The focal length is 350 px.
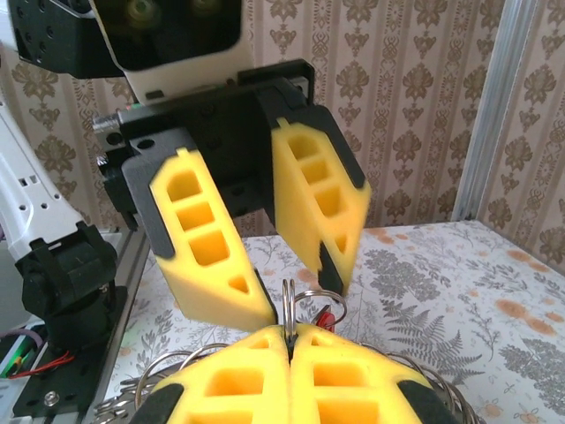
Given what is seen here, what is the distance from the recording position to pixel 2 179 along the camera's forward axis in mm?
335

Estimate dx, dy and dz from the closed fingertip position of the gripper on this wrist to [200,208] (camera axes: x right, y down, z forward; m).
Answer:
(-0.029, -0.037, 0.020)

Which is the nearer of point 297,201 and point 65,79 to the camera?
point 297,201

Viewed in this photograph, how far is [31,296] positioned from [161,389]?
37.8 cm

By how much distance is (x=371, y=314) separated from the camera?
48.9cm

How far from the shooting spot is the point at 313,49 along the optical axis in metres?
0.64

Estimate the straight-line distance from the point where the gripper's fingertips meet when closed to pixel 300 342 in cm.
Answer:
1.6

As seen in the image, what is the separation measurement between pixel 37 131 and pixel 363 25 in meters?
0.62

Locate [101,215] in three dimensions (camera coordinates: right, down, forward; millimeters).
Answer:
(-371, 9, 691)

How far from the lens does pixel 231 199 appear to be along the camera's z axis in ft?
0.55

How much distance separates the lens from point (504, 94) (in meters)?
0.72

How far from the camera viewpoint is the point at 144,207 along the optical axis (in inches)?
4.31

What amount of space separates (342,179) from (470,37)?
0.74 m

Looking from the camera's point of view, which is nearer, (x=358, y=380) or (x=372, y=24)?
(x=358, y=380)

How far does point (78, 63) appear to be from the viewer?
7.80 inches

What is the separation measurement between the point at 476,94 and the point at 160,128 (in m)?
0.79

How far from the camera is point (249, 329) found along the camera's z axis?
4.27 inches

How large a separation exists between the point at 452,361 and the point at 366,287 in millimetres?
163

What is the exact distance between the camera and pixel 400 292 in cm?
53.5

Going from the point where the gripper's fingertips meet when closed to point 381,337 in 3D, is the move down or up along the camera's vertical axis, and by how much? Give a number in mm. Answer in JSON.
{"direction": "down", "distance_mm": 129}

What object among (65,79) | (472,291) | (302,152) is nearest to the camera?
(302,152)

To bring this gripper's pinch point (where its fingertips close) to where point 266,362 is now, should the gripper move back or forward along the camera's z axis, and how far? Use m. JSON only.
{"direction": "back", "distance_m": 0.023}

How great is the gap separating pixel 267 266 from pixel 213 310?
488 millimetres

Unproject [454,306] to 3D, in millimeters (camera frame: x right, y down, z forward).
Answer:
(249, 140, 504)

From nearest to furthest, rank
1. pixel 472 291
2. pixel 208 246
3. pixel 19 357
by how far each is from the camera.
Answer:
pixel 208 246, pixel 19 357, pixel 472 291

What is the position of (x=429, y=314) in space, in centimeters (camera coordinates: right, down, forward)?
(20.6, 14.7, 48.9)

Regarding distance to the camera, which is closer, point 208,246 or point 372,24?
point 208,246
